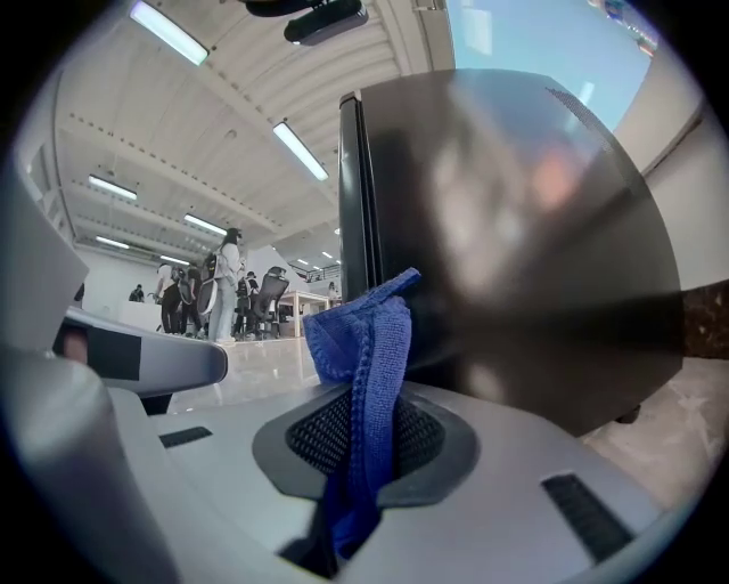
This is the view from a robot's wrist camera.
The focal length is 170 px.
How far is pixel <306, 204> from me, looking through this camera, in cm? It's roughly 390.3cm from the lens.
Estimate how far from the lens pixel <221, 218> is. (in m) Depth: 3.612m.
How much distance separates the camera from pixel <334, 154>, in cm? 259.1cm or so.
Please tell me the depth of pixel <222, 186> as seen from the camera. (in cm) Looks like 268.5cm.
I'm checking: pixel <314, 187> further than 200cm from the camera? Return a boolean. true
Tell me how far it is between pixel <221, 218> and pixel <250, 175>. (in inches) It's about 75.1in.
